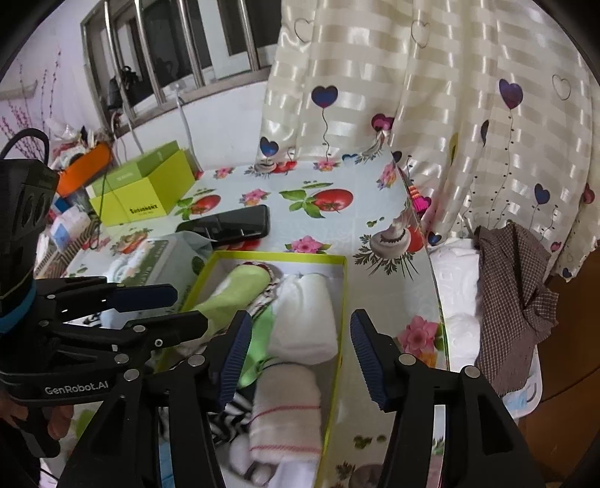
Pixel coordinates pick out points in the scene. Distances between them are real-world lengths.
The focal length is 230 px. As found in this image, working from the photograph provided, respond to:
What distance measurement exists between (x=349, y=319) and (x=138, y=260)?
0.240m

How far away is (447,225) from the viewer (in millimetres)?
423

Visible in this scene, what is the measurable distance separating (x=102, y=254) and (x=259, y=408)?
487mm

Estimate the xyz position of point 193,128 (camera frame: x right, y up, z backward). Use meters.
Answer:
(-0.258, 0.309, -0.458)

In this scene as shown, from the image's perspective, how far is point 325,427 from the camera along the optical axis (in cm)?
12.3

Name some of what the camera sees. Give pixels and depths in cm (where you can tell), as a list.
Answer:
- checked cloth [514,285]
- yellow-green box [278,256]: 24.5 cm
- red-striped white towel [285,409]: 11.6 cm
- rolled white towel [304,315]: 16.9 cm
- rolled green towel [240,285]: 20.3 cm

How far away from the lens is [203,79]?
380 mm

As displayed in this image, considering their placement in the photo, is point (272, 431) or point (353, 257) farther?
point (353, 257)

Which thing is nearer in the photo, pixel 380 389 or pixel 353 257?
pixel 380 389

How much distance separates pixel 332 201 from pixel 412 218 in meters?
0.151

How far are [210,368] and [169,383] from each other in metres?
0.018

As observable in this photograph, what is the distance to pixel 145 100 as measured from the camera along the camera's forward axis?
16.81 inches

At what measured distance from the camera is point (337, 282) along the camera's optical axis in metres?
0.235

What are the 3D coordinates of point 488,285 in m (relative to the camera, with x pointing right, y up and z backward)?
(0.343, -0.054, -0.311)

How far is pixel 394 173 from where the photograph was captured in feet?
0.998

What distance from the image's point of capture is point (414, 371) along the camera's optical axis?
0.067 m

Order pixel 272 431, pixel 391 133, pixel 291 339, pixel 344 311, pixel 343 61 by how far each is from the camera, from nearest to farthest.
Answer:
pixel 272 431 < pixel 291 339 < pixel 344 311 < pixel 343 61 < pixel 391 133

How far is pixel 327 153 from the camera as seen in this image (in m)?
0.444
